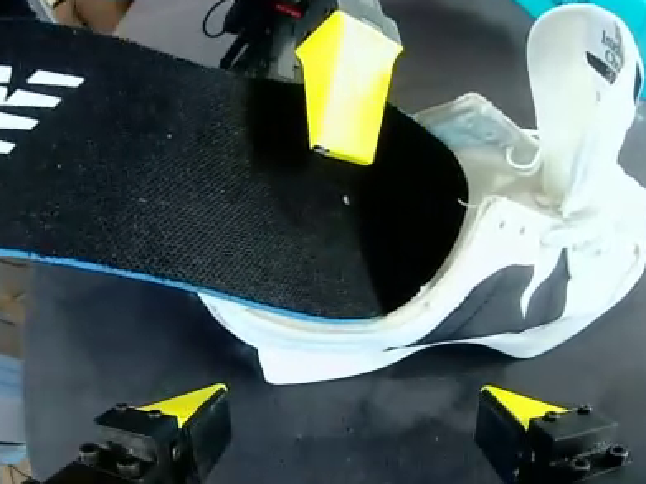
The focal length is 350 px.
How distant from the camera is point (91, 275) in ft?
0.799

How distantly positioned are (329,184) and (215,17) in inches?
17.82

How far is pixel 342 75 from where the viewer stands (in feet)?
0.289

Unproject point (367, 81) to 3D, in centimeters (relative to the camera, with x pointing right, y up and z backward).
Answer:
(1.2, 4.6, -9.2)

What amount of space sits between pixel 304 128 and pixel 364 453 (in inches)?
6.89

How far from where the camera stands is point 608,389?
16.5 centimetres

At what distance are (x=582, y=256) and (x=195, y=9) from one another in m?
0.574

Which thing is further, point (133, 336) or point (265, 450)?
point (133, 336)

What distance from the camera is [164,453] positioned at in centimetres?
6.1

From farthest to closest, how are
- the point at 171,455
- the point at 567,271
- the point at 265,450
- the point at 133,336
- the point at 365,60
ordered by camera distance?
the point at 133,336 > the point at 265,450 > the point at 567,271 > the point at 365,60 > the point at 171,455

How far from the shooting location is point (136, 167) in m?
0.070

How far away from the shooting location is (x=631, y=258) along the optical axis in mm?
147

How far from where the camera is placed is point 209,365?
0.205 m

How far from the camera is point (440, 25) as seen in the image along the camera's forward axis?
344 mm

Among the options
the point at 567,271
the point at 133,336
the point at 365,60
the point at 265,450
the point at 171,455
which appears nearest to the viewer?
the point at 171,455

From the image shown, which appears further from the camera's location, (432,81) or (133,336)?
(432,81)

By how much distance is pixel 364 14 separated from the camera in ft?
0.289

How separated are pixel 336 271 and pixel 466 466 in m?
0.161

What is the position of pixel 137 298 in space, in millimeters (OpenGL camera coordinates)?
(-138, -39, -230)

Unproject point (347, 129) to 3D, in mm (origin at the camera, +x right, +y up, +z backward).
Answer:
(6, 31, -92)

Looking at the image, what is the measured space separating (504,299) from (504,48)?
346 millimetres

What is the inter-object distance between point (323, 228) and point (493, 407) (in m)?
0.073

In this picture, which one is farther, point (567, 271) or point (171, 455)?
point (567, 271)
